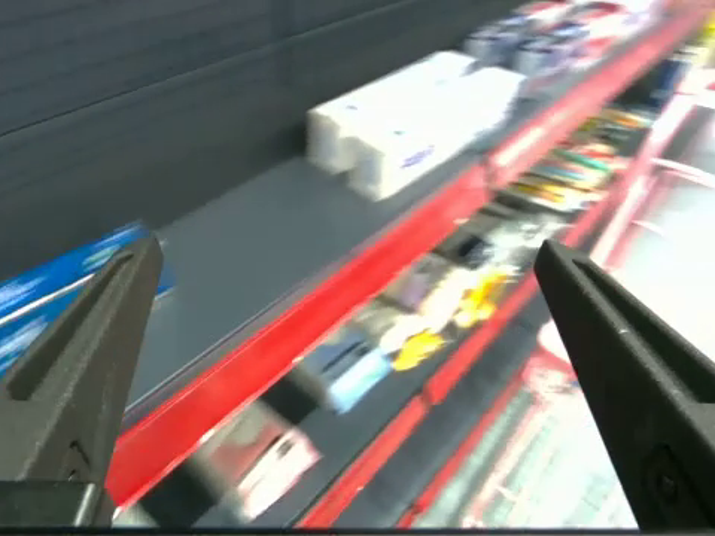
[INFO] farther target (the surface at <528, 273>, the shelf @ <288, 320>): surface at <528, 273>
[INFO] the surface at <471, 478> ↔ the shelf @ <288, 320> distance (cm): 100.3
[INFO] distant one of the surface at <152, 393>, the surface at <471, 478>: surface at <471, 478>
